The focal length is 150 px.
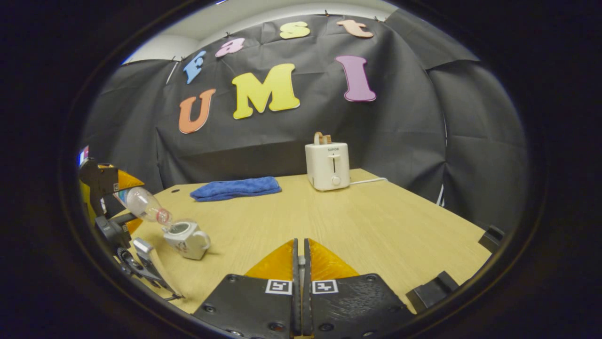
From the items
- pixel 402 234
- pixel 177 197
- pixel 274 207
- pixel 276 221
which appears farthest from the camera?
pixel 177 197

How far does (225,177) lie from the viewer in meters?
0.74

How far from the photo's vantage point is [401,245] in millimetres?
176

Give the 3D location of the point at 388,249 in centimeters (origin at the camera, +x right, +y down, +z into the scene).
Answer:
(13.1, 13.2, 17.5)

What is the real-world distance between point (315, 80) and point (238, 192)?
65.3 cm

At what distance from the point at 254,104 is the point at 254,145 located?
241 millimetres

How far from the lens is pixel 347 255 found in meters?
0.18

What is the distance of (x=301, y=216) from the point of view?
334 mm

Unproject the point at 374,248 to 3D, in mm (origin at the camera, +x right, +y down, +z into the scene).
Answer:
(111, 132, 186)

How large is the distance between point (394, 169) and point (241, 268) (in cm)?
71.8

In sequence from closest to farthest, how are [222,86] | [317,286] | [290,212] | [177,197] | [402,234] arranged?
[317,286], [402,234], [290,212], [177,197], [222,86]

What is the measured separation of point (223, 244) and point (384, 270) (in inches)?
10.59

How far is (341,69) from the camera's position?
0.55 meters

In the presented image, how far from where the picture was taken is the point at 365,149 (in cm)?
65.8

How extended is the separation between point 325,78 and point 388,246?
0.75m

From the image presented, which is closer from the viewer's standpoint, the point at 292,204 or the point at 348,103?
the point at 292,204

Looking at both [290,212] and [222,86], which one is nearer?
[290,212]

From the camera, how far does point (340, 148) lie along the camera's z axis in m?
0.45

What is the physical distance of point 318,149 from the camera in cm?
45.0

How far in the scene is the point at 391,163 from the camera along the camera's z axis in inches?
24.56

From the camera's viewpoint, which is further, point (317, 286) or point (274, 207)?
point (274, 207)

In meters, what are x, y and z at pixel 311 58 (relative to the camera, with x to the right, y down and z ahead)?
(0.049, -0.679, 0.571)

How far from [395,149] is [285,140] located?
0.52 m
